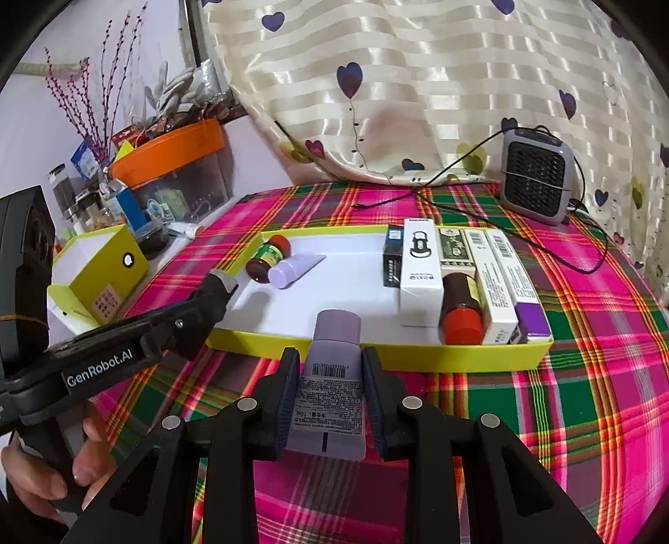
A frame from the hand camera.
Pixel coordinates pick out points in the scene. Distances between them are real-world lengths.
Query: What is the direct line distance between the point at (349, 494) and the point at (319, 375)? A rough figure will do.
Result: 8 cm
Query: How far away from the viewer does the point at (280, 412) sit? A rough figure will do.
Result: 8 cm
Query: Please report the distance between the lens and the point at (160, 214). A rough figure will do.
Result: 47 cm
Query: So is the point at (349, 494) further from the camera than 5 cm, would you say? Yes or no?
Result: Yes
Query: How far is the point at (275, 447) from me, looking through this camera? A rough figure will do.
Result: 7 cm
